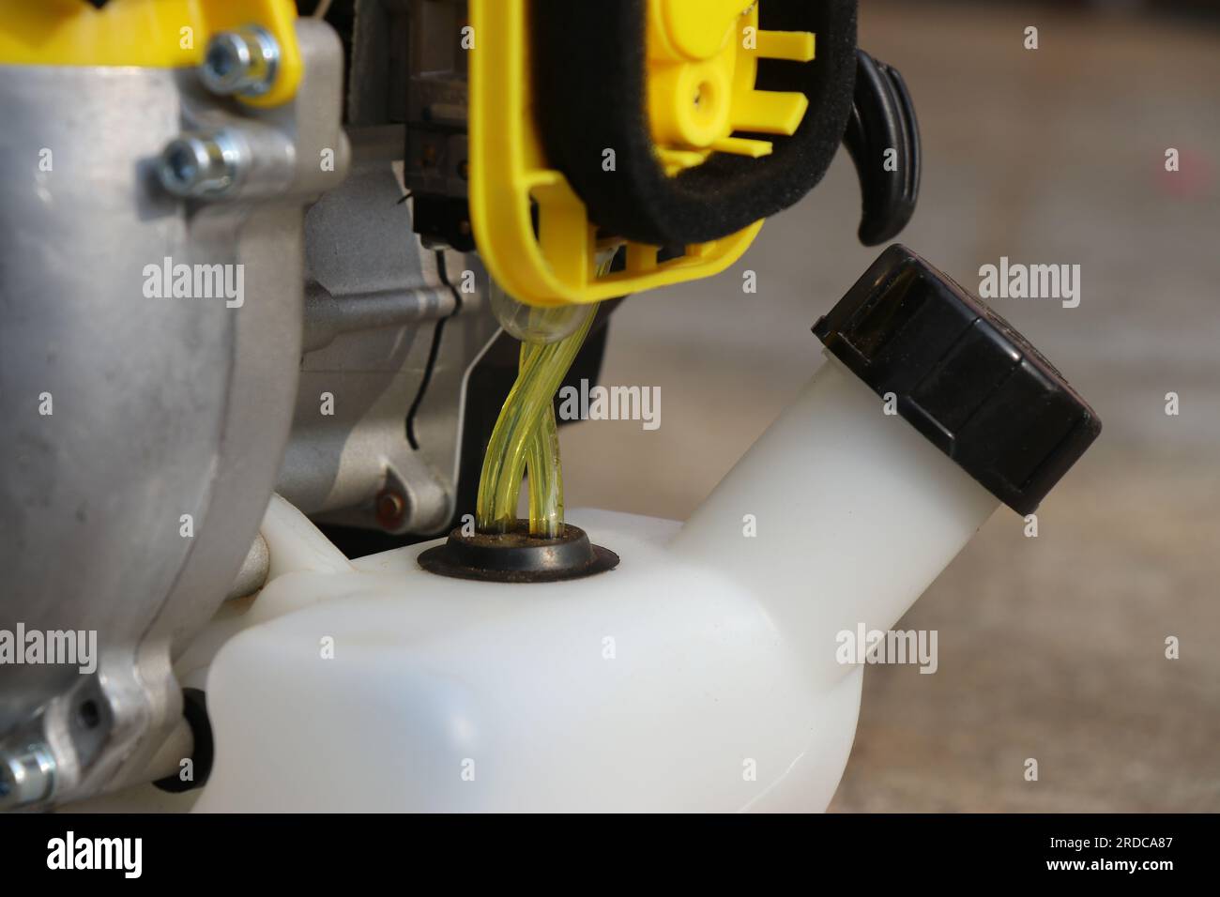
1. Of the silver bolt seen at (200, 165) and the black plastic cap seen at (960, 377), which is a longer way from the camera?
The black plastic cap
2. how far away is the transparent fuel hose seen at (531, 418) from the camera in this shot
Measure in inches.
13.5 inches
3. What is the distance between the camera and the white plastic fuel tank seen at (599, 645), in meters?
0.324 meters
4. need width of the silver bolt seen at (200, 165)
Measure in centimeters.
0.8 centimeters
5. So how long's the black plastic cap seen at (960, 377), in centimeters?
3.9 centimeters
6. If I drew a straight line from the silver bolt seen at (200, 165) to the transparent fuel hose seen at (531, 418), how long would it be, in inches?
3.0 inches
